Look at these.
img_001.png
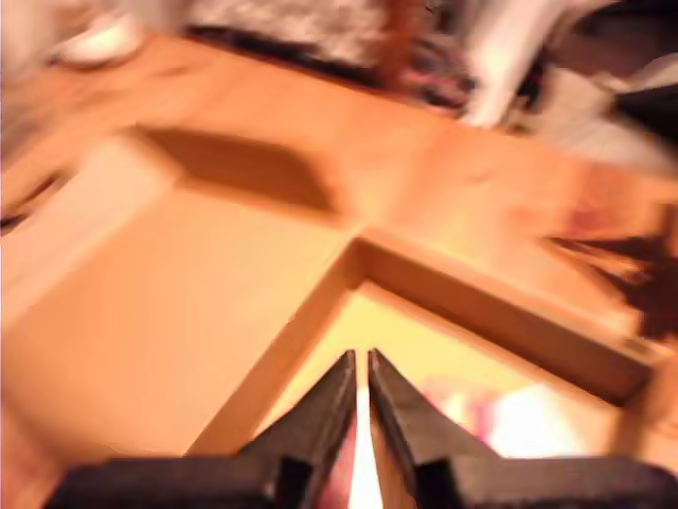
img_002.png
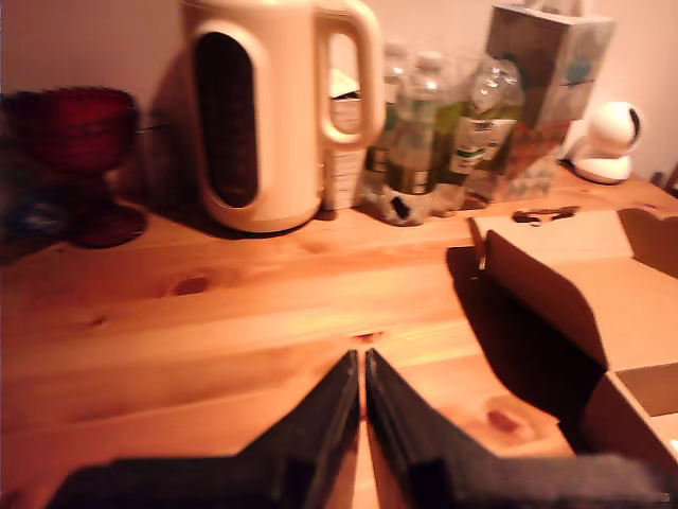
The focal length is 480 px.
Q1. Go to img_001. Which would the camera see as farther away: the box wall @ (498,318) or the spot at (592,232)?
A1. The spot at (592,232)

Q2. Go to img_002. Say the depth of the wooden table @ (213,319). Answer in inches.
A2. About 18.0 inches

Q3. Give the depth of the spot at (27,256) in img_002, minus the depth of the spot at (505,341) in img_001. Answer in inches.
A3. 7.6 inches

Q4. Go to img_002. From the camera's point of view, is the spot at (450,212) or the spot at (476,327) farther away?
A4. The spot at (450,212)

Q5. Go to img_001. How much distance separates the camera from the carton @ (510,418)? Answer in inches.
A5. About 12.4 inches

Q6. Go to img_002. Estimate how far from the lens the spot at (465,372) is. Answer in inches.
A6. About 16.5 inches

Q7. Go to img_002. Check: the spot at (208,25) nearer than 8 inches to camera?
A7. No

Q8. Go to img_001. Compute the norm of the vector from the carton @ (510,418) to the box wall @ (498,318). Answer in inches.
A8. About 2.6 inches

